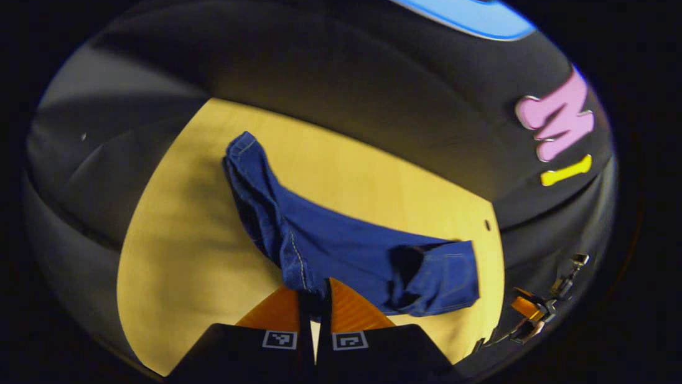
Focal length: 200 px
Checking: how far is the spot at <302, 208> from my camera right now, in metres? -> Its depth is about 0.307 m.
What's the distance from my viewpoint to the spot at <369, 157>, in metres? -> Somewhere near 0.457 m.
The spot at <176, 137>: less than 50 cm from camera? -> Yes
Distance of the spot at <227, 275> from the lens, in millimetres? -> It's about 213 mm away.
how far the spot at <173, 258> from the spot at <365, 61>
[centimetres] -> Somewhere around 38.6 cm.
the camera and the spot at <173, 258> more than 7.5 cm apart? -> Yes
